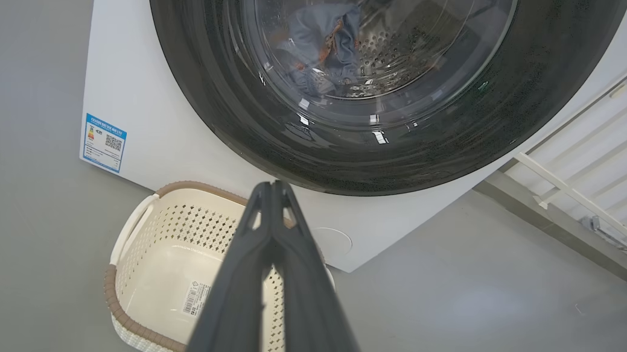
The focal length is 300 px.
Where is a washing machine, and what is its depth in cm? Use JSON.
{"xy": [346, 61], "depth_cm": 43.6}
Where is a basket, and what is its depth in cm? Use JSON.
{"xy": [172, 243], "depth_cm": 48.2}
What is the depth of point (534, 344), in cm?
72.6
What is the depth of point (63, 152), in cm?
49.3
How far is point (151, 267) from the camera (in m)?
0.445
